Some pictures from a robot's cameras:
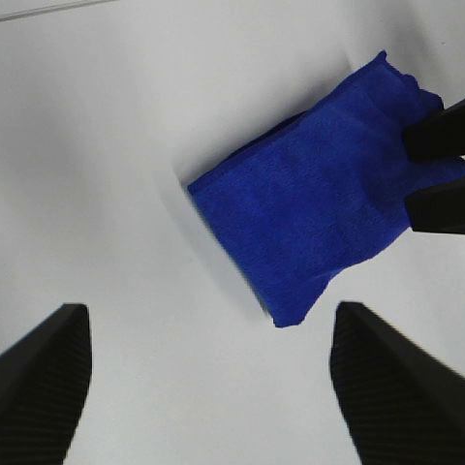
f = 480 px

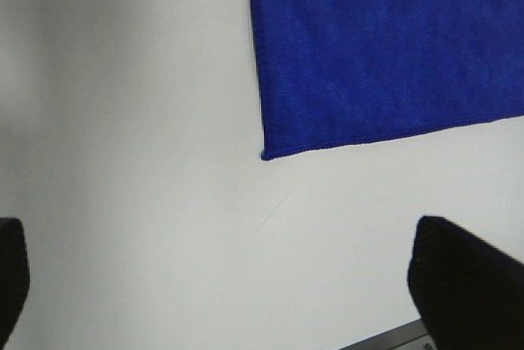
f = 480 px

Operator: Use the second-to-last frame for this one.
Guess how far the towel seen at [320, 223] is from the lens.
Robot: About 300mm
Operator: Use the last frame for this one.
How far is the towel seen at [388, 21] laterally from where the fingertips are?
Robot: Right 95mm
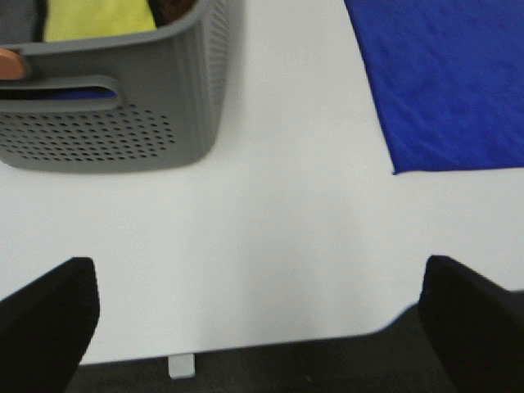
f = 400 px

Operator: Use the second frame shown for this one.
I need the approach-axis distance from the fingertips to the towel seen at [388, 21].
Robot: About 167mm
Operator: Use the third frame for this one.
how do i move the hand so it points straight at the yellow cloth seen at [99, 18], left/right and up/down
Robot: Left 155mm / up 78mm
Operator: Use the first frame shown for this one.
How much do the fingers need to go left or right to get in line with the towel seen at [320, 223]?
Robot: Right 71mm
